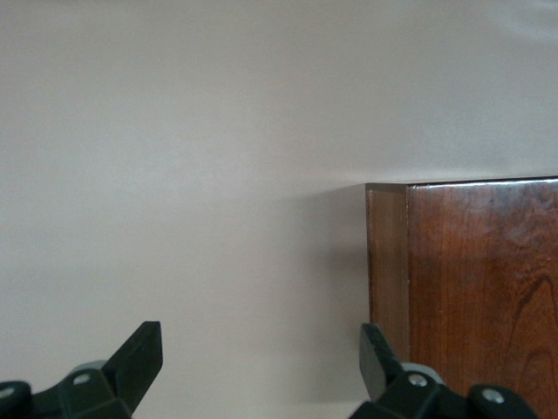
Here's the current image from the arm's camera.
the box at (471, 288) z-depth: 39 cm
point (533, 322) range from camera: 40 cm
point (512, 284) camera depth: 39 cm
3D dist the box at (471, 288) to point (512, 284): 5 cm
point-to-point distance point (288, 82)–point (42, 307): 62 cm
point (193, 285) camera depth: 62 cm
